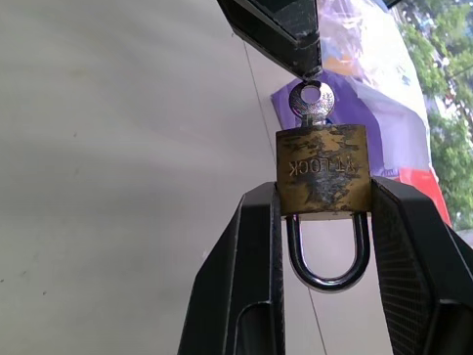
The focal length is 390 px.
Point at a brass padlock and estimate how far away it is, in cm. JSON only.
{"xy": [322, 161], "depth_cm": 10.1}
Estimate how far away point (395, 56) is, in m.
0.372
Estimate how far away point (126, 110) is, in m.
0.247
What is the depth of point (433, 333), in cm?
6.2
